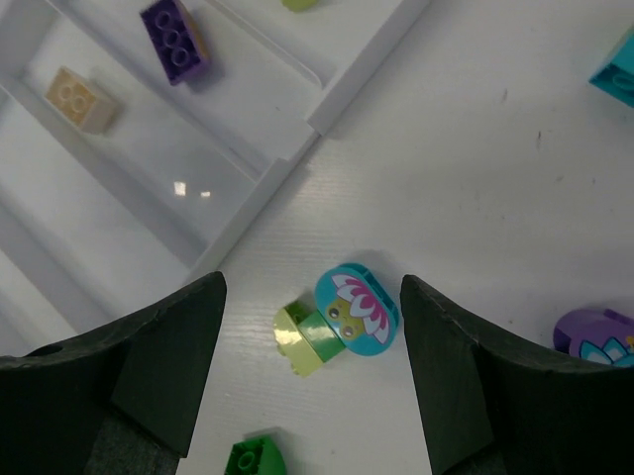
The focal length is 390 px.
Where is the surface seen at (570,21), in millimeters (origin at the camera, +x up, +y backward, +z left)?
(138, -247, -157)

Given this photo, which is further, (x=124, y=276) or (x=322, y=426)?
(x=124, y=276)

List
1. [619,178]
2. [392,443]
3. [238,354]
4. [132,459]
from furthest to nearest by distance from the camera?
[238,354]
[392,443]
[619,178]
[132,459]

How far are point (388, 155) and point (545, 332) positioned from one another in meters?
0.159

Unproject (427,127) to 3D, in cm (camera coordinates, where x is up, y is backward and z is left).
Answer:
(7.5, -27.0, -7.1)

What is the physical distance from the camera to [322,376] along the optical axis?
29.3 centimetres

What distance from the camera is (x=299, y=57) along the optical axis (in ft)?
0.946

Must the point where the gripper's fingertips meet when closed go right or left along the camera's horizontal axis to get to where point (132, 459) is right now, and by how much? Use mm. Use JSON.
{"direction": "left", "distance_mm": 36}

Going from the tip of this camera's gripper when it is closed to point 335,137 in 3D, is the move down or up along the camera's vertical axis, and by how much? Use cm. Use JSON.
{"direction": "up", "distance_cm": 9.1}

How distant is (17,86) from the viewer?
0.346 m

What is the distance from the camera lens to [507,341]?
0.085m

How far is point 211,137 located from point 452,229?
19.5cm

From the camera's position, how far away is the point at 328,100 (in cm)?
25.0

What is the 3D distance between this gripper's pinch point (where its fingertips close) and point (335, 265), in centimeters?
14.0

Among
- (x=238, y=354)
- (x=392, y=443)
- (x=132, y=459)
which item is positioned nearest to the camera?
(x=132, y=459)

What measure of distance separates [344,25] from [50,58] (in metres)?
0.266

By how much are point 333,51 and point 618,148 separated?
0.199 meters

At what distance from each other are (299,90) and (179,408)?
0.783 ft

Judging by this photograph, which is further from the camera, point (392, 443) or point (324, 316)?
point (392, 443)

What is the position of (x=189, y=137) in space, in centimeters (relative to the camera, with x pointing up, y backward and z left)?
(7.9, -31.0, 10.8)

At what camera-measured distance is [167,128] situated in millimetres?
315

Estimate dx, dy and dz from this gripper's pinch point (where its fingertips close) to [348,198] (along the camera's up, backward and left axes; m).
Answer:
(0.045, -0.136, -0.022)

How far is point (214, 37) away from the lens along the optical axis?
0.303m

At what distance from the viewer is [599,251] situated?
24.6 centimetres

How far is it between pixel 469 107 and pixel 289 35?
0.465ft

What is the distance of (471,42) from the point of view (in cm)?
26.1

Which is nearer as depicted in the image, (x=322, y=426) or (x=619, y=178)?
(x=619, y=178)
